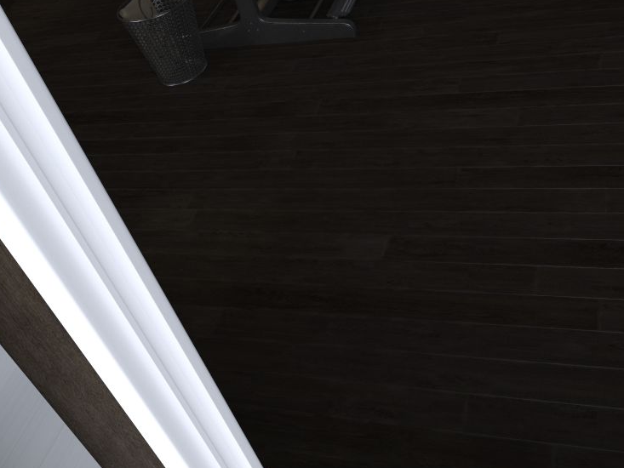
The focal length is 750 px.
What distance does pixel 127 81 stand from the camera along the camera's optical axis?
11.9 feet

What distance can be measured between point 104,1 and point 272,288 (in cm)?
287

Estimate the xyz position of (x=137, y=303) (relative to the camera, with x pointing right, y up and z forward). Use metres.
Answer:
(-0.06, -0.02, 0.25)

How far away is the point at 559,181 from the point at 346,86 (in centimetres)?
106

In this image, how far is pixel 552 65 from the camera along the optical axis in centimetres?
282

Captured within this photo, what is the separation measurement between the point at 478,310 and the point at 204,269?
3.01ft

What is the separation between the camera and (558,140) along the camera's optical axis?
2.51 metres

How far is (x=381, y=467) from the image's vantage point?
1.84 m

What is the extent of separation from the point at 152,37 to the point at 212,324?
5.02 ft

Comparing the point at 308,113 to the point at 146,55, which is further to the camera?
the point at 146,55

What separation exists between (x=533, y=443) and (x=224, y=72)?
2265 millimetres

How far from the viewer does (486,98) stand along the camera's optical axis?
2.78m

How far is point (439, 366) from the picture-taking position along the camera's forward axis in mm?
1994

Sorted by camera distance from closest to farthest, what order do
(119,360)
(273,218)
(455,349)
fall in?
(119,360)
(455,349)
(273,218)

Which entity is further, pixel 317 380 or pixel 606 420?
pixel 317 380

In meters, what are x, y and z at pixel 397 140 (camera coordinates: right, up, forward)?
(0.31, 0.34, 2.73)

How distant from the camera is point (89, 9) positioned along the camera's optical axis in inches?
174

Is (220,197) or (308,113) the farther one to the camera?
(308,113)

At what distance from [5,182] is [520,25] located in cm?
316

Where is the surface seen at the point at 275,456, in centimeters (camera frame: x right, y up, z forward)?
(-9, -56, 193)

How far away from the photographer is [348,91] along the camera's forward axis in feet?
10.0

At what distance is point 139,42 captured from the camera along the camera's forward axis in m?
3.37

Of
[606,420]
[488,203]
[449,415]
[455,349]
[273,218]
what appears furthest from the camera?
[273,218]
